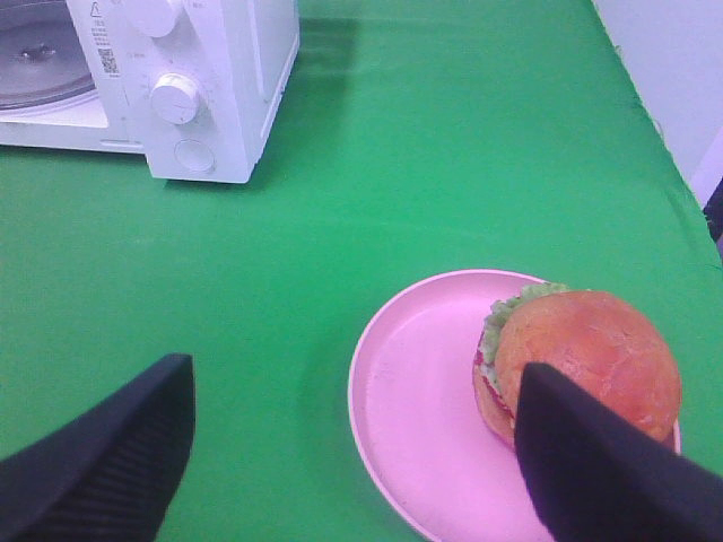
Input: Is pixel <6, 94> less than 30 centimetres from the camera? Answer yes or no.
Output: No
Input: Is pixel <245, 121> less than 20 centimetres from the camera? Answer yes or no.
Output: No
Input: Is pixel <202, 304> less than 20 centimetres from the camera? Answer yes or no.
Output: No
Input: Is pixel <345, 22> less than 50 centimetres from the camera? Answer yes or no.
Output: No
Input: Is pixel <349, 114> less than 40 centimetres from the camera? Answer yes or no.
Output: No
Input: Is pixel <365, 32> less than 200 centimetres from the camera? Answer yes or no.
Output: Yes
